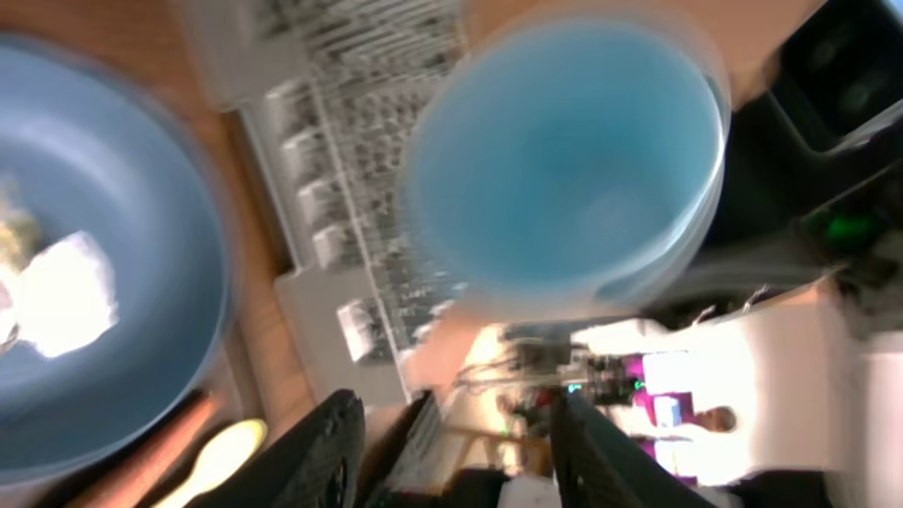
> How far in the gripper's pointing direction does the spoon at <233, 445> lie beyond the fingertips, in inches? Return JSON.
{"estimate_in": 6.9}
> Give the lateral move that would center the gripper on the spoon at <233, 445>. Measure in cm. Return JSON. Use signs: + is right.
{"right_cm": -16.8}
